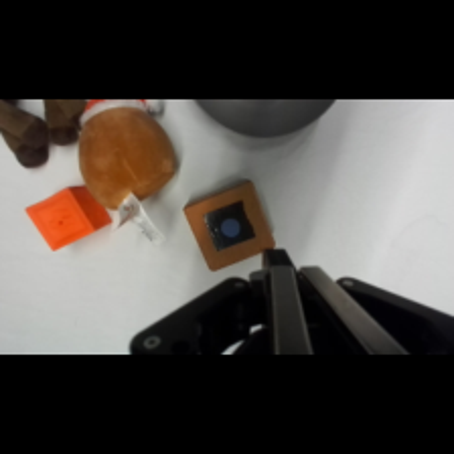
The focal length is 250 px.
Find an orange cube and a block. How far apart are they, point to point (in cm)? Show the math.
Orange cube: at (71, 215), depth: about 27.8 cm
Block: at (230, 228), depth: about 29.8 cm
Offset in the image plane: about 18.0 cm
Depth offset = 29.8 - 27.8 = 2.0 cm
Distance = sqrt(offset in the image plane^2 + depth offset^2) = sqrt(18.0^2 + 2.0^2) = 18.1 cm
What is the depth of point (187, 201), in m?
0.327
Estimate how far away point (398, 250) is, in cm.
35.5
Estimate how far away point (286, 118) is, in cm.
28.0
